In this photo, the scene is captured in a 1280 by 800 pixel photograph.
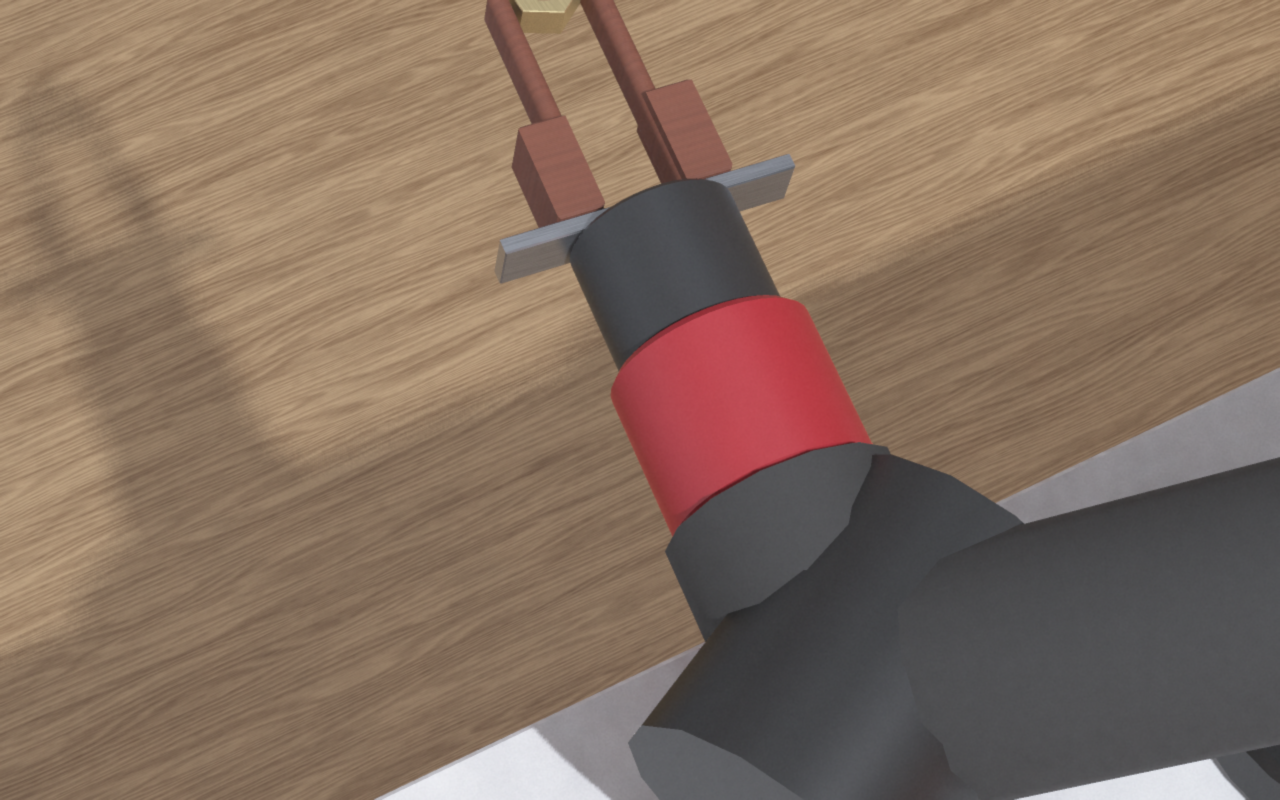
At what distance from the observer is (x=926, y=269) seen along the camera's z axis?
6.945ft

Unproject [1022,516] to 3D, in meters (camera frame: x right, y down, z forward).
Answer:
(0.139, 0.042, 1.036)

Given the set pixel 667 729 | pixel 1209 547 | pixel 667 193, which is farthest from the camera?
pixel 667 193

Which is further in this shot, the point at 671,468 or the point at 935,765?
the point at 671,468

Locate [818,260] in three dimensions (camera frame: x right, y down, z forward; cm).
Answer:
(13.3, -10.4, 212.1)

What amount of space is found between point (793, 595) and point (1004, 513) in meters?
0.070

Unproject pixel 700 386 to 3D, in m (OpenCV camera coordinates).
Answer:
(0.019, -0.004, 0.908)

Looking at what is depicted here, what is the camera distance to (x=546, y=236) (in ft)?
3.111

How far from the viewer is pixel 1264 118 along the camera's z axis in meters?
2.178

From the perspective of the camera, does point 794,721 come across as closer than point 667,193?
Yes

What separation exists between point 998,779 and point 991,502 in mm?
85

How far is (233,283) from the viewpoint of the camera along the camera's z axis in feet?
6.938

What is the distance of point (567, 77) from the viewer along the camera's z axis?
2.199 metres

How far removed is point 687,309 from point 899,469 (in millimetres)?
89

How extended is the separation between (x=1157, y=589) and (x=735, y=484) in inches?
5.81

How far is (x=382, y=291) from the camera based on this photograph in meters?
2.111

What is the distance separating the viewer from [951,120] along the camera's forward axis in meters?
2.179

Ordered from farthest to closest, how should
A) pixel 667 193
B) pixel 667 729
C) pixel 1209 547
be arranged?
pixel 667 193 → pixel 667 729 → pixel 1209 547

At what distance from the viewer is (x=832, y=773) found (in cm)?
83.6

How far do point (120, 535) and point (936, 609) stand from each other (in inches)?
49.33

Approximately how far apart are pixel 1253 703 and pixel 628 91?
12.63 inches

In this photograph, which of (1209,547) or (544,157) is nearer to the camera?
(1209,547)

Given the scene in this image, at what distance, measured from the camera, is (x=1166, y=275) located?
2.113 meters
